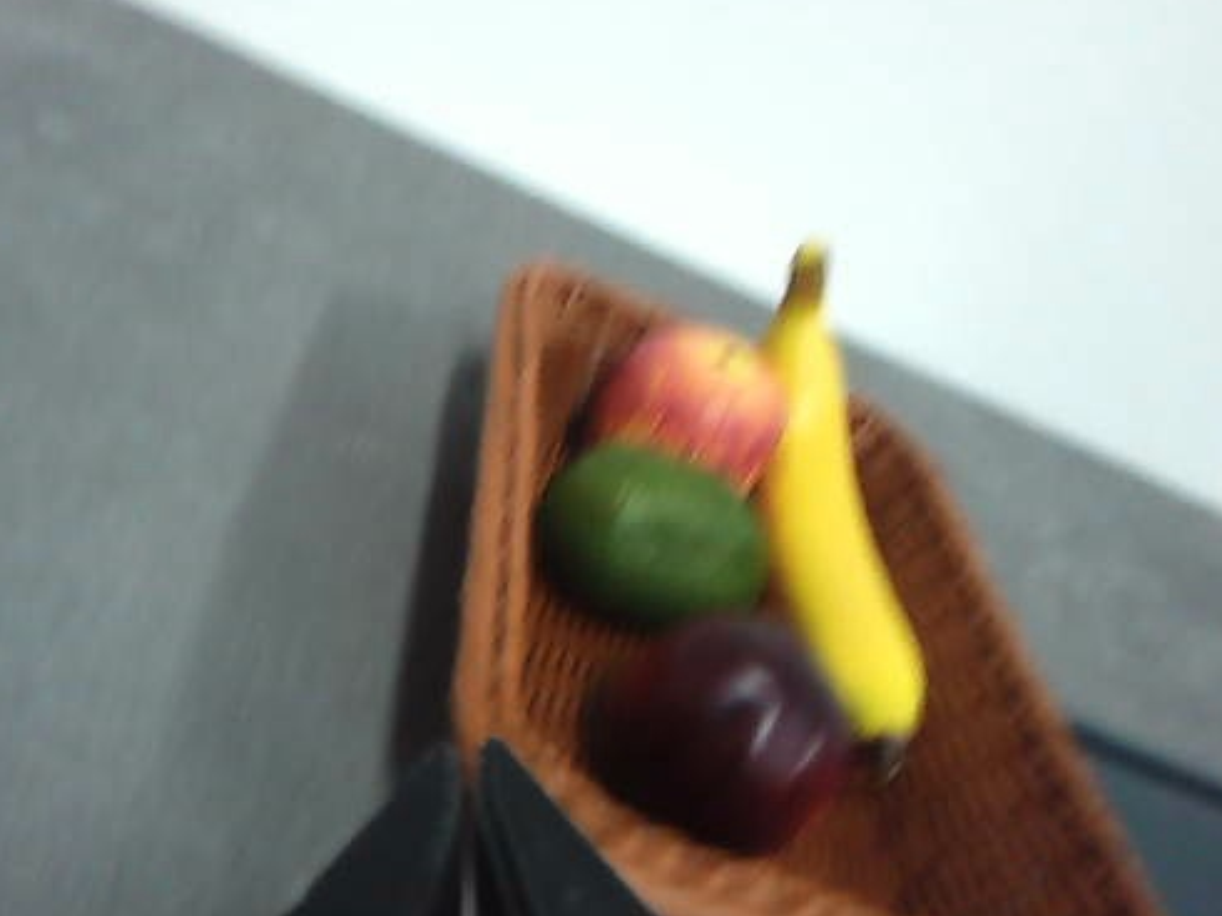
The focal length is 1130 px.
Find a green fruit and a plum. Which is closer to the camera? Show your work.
Green fruit: pixel (653, 533), depth ≈ 34.6 cm
Plum: pixel (732, 730), depth ≈ 27.9 cm
Depths: 27.9 < 34.6
Closer to the camera: plum
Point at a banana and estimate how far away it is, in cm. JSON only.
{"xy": [827, 528], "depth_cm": 40.3}
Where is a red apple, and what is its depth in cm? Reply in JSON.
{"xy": [700, 392], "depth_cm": 39.5}
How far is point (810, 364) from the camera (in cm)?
43.4
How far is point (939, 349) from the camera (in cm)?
78.2
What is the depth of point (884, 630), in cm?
36.7
